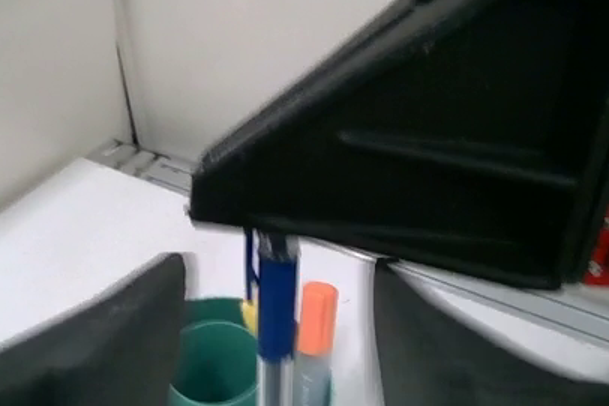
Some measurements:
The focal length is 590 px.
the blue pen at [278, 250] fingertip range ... 0.5 in
